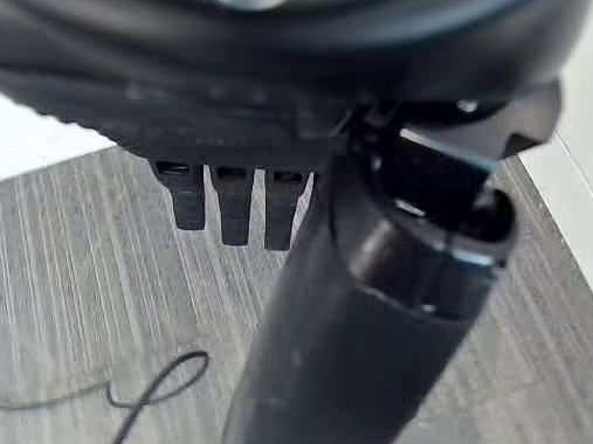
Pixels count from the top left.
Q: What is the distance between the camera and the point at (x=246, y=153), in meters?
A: 0.093
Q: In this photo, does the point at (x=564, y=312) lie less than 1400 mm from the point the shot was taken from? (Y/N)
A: Y
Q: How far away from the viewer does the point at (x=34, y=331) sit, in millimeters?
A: 718
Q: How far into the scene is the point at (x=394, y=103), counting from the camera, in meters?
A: 0.053
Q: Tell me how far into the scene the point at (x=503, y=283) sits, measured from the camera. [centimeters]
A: 66.4
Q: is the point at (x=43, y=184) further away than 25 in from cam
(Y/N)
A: Y
